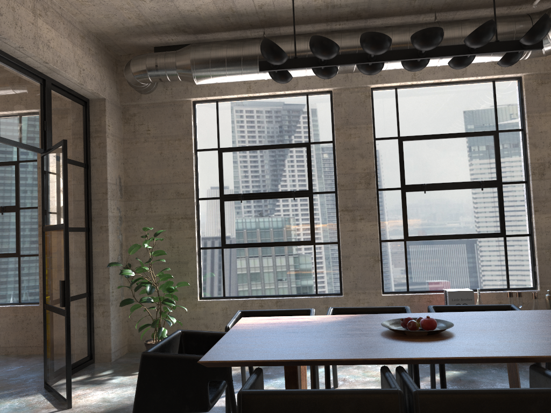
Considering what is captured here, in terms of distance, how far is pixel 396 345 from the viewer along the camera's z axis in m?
2.64

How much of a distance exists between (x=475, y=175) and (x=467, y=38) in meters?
3.18

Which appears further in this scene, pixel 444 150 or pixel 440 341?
pixel 444 150

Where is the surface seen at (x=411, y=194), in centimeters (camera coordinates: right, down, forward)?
(164, -15, 578)

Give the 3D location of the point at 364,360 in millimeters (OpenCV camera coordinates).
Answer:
(444, 774, 2396)

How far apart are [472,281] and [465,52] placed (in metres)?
3.39

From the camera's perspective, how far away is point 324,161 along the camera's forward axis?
5.92 m

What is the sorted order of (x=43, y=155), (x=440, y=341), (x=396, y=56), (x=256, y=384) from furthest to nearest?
(x=43, y=155) → (x=396, y=56) → (x=440, y=341) → (x=256, y=384)

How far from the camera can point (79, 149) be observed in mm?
5520

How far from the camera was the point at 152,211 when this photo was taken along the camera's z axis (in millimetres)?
6043

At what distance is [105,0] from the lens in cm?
475

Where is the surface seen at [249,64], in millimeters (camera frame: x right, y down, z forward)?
(-283, -1570, 5284)

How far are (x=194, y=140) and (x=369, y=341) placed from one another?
4.02m

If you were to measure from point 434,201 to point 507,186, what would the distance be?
2.81 ft

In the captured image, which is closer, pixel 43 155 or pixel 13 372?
pixel 43 155

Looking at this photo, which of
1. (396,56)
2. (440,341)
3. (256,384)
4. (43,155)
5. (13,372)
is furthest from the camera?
(13,372)

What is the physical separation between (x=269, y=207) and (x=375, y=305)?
1.74 meters

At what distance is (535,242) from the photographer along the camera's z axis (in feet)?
18.2

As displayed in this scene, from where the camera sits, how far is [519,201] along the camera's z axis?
5637mm

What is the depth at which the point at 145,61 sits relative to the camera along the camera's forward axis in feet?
17.9

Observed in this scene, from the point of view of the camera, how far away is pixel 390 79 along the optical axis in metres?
5.75

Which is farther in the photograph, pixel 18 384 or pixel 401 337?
pixel 18 384

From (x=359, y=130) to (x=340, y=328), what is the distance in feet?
10.5
